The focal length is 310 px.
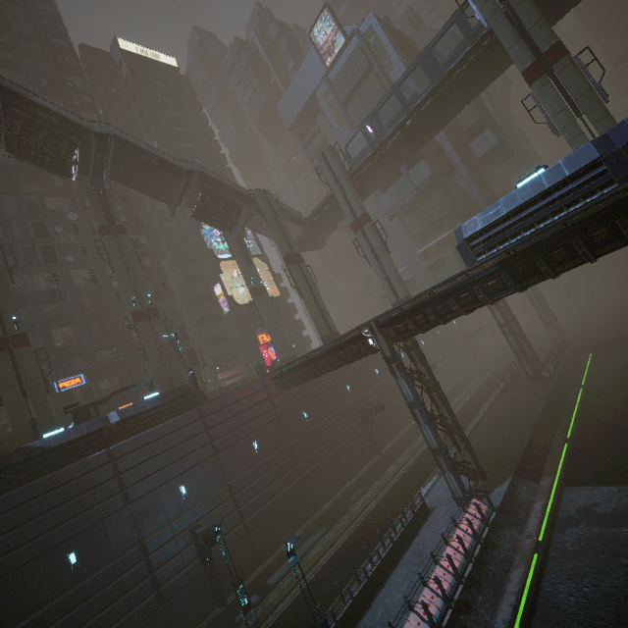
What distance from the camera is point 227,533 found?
21750 mm

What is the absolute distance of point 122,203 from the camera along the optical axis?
37219 millimetres

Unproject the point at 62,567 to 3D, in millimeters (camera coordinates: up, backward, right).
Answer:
(-13556, -16781, -13451)

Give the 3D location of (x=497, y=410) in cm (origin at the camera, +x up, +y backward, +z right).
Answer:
(-904, -2936, 1720)

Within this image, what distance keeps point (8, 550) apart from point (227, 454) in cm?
1203

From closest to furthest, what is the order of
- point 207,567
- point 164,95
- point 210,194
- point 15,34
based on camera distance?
1. point 207,567
2. point 210,194
3. point 15,34
4. point 164,95

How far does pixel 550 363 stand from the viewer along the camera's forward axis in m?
33.2

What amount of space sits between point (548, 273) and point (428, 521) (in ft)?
50.2

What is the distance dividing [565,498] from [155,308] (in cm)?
3263

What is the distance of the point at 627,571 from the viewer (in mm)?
12086

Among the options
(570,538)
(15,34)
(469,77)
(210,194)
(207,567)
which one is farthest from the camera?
(15,34)

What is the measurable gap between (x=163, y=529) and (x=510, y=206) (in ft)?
85.6

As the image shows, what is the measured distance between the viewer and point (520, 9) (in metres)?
19.5

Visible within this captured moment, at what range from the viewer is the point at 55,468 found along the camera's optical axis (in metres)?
18.9

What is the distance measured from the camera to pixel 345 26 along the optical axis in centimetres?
4534

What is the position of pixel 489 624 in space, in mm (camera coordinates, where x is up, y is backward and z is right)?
(-12186, -12320, 6872)

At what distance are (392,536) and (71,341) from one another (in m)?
32.1

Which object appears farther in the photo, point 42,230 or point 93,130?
point 42,230

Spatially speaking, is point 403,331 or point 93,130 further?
point 93,130

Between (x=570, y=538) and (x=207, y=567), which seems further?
(x=207, y=567)

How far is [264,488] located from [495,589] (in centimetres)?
1609

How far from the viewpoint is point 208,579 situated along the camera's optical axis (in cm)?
1992

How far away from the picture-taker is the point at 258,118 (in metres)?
70.1
